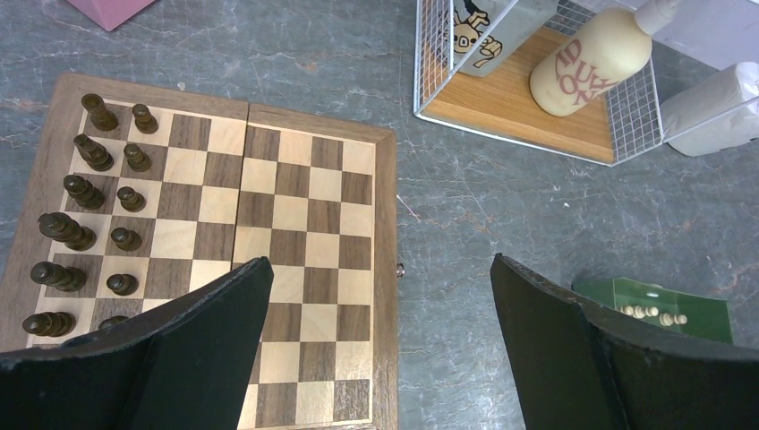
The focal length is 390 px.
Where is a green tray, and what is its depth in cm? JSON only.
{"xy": [618, 293], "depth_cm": 46.5}
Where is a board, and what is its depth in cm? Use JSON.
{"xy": [267, 183], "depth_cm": 33.7}
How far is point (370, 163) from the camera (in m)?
0.378
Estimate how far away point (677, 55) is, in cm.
68.3
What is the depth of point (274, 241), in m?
0.326
